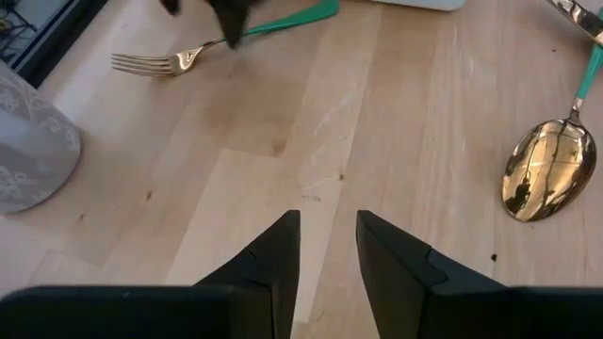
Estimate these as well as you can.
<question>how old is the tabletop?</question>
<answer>Can't tell from the photo.</answer>
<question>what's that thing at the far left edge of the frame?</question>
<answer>It's a grey, rounded container with a pale pattern, partly cut off.</answer>
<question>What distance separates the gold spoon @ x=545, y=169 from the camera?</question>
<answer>17.6 centimeters</answer>
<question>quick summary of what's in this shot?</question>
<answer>A black gripper is over a wooden surface with gold, green-handled cutlery and a grey patterned container around it.</answer>
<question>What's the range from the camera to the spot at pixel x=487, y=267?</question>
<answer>16.9 centimeters</answer>
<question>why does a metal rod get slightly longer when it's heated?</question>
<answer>Its atoms vibrate more and sit slightly farther apart on average.</answer>
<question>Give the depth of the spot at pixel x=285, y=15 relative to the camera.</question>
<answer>28.6 centimeters</answer>
